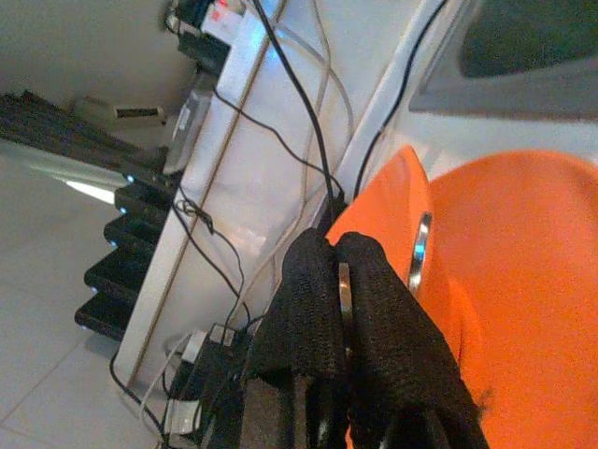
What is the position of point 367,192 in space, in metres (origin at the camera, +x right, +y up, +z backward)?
(0.046, 0.023, -0.259)

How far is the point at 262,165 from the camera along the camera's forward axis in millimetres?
561

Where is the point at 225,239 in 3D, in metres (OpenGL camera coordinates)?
(-0.120, -0.022, -0.599)

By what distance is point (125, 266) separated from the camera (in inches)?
27.42

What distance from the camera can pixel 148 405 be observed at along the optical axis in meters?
0.616

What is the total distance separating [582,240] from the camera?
13.3cm

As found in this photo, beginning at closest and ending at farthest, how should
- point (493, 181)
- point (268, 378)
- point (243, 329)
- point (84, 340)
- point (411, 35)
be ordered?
point (268, 378) → point (493, 181) → point (411, 35) → point (243, 329) → point (84, 340)

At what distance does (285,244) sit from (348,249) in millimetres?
501

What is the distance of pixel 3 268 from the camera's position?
0.809 m

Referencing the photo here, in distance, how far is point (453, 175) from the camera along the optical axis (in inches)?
9.24

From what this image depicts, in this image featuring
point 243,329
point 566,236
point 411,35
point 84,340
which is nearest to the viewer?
point 566,236

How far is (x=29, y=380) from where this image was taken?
24.52 inches

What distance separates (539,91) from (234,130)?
16.18 inches

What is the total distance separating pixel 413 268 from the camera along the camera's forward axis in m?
0.111

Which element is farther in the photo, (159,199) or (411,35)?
(159,199)

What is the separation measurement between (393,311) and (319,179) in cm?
49.6

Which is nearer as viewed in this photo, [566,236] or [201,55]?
[566,236]

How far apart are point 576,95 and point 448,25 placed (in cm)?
33.5

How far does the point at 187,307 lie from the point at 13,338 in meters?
0.332

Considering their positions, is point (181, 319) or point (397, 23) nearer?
point (397, 23)

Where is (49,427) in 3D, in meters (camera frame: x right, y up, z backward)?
(-0.383, -0.306, -0.572)

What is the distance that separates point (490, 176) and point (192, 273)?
51.7 centimetres

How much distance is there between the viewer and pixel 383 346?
6.1 centimetres
